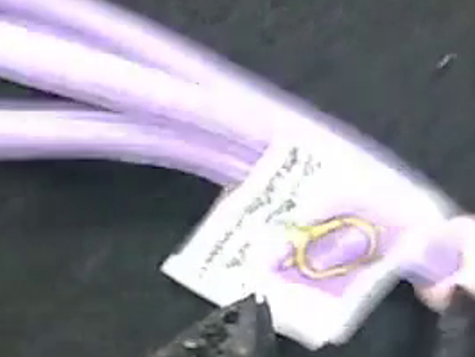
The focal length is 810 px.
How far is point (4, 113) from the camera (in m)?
0.11
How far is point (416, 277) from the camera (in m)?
0.13
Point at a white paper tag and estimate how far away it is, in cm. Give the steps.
Location: (312, 235)
Edge pixels: (238, 187), (383, 295)
Size in the image = sqrt((383 - 238)^2 + (295 - 187)^2) = 181 px
Physical size: about 2.9 cm
Depth = focal length * physical size / size in the image = 810 * 2.9 / 181 = 13.0 cm
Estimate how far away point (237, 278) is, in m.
0.12
